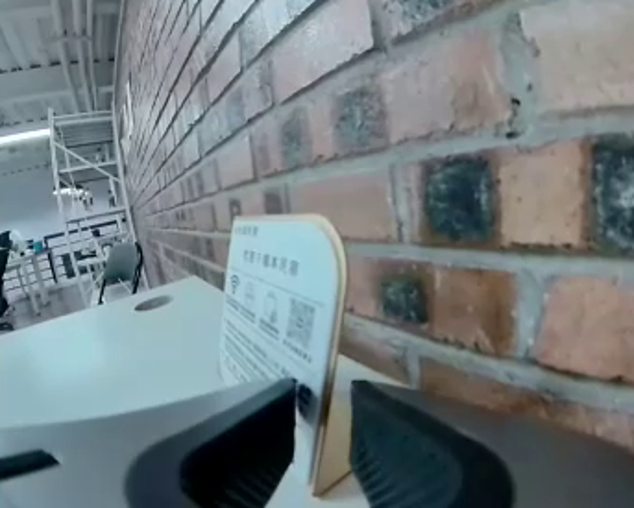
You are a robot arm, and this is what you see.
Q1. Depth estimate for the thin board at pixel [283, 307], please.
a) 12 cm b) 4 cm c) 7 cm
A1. a

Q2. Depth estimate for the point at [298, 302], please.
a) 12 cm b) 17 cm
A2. a

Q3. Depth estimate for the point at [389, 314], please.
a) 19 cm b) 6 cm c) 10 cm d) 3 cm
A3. a

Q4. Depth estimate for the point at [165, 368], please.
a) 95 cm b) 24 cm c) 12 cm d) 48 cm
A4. b

